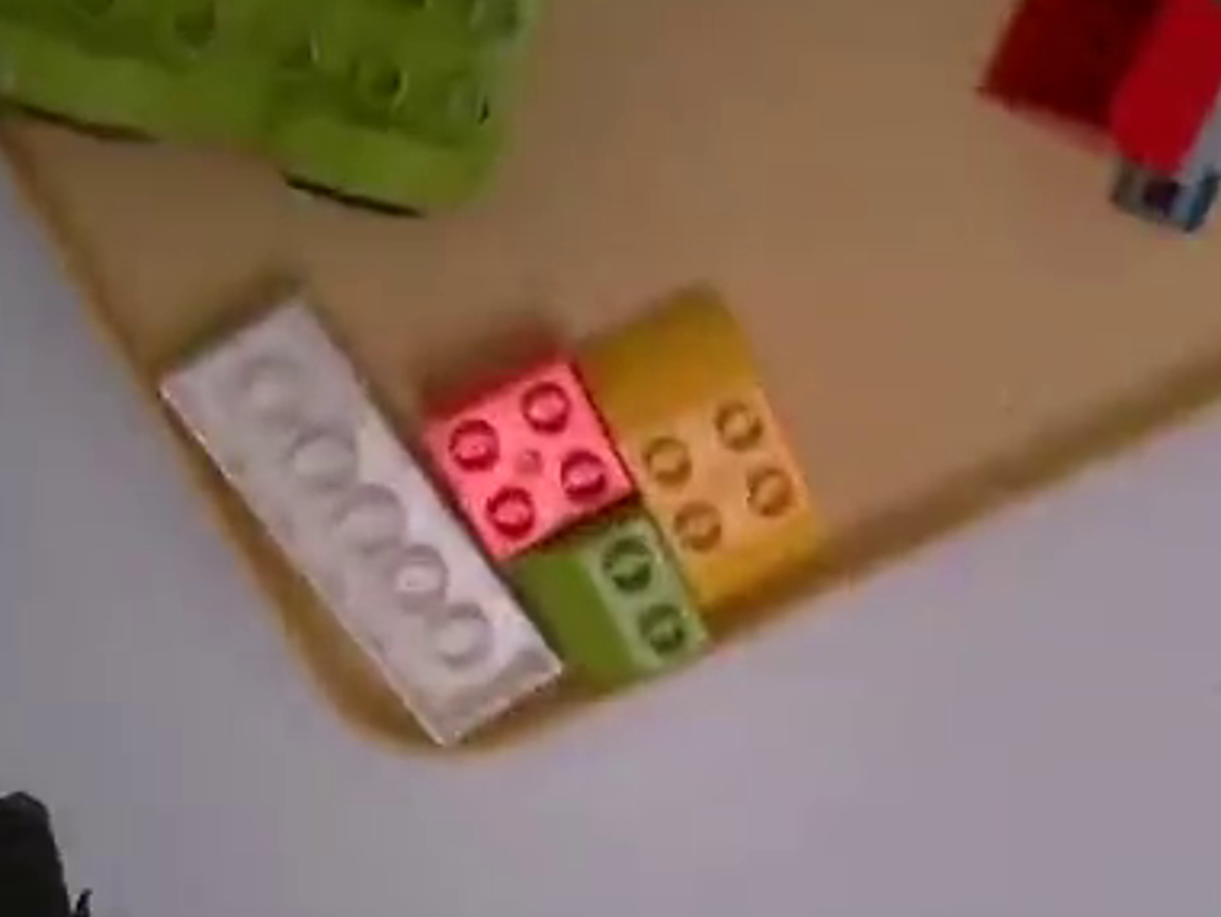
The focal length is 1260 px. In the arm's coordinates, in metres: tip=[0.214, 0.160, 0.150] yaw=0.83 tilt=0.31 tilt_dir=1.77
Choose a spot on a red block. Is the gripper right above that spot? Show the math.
Red block: pixel (527, 456)
Where the gripper would land: (527, 416)
Error right in the picture ≈ 0.000 m
Error up in the picture ≈ -0.008 m
Picture right, in the arm's axes = (cos(yaw), sin(yaw)) = (cos(0.83), sin(0.83)) = (0.675, 0.738)
Picture up, in the arm's axes = (-sin(yaw), cos(yaw)) = (-0.738, 0.675)
Move = error right × picture right + error up × picture up = 0.000 × (0.675, 0.738) + (-0.008) × (-0.738, 0.675) = (0.006, -0.005) m
Target = tip + move = (0.214, 0.160) + (0.006, -0.005) = (0.220, 0.155) m
Distance to move = √(0.006² + (-0.005)²) = 0.008 m
Lined up (within 0.02 m)? 0.008 < 0.02, so yes
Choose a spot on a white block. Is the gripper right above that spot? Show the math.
White block: pixel (277, 408)
Where the gripper would land: (527, 416)
Error right in the picture ≈ -0.049 m
Error up in the picture ≈ 0.002 m
Picture right, in the arm's axes = (cos(yaw), sin(yaw)) = (cos(0.83), sin(0.83)) = (0.675, 0.738)
Picture up, in the arm's axes = (-sin(yaw), cos(yaw)) = (-0.738, 0.675)
Move = error right × picture right + error up × picture up = -0.049 × (0.675, 0.738) + 0.002 × (-0.738, 0.675) = (-0.035, -0.035) m
Target = tip + move = (0.214, 0.160) + (-0.035, -0.035) = (0.179, 0.125) m
Distance to move = √((-0.035)² + (-0.035)²) = 0.049 m
Lined up (within 0.02 m)? 0.049 ≥ 0.02, so no
